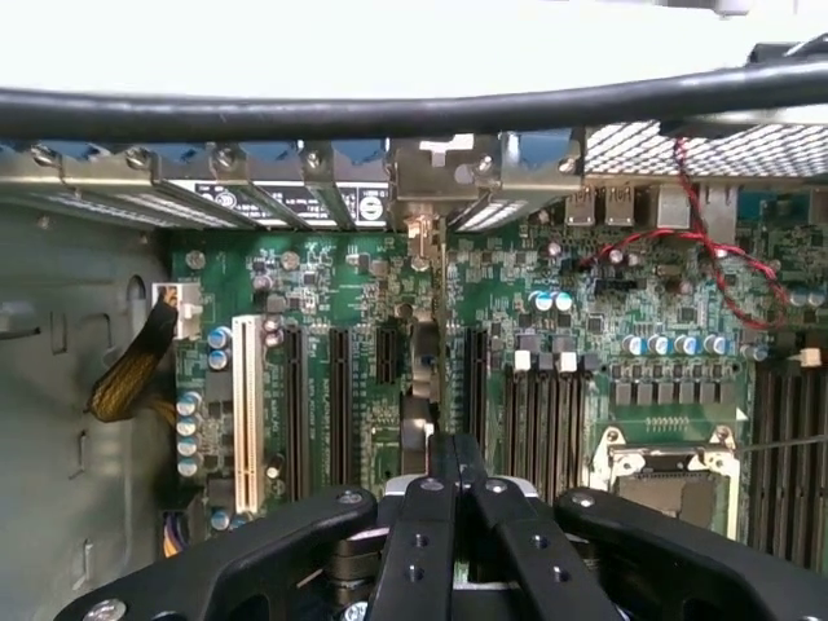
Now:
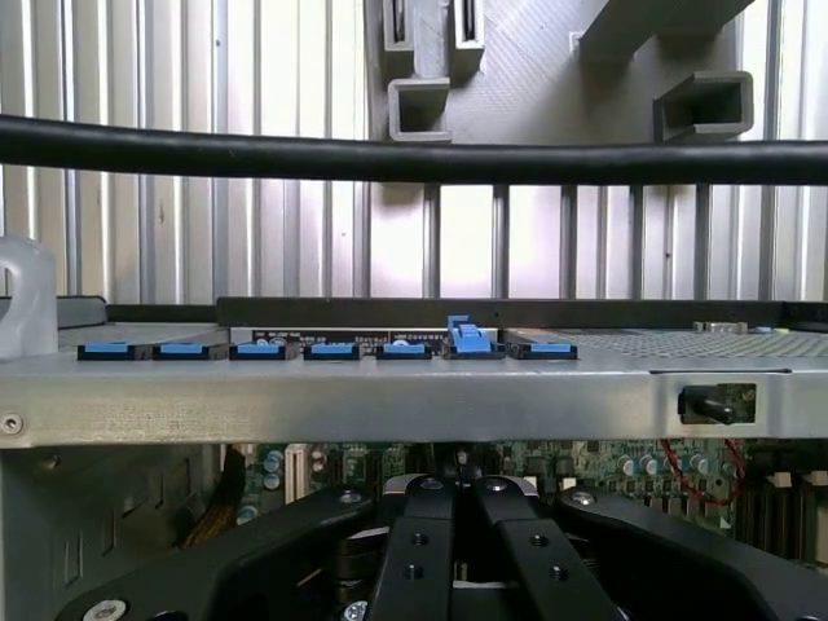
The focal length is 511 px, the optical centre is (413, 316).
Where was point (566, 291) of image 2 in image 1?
hidden
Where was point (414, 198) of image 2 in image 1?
hidden
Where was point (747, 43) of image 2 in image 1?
out of view
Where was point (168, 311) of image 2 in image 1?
hidden
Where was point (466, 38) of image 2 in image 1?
out of view
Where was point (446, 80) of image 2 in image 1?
out of view
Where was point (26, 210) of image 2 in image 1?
out of view
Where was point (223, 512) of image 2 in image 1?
[142, 361]
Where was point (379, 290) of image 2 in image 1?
hidden
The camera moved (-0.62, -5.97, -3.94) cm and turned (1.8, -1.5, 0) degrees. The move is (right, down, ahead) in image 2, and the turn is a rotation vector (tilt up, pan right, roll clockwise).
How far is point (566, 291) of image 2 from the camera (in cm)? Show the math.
In image 1: hidden, so can't triangulate
Depth ≈ 29.3 cm
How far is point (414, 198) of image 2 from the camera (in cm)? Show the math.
In image 1: hidden, so can't triangulate
Depth ≈ 28.7 cm
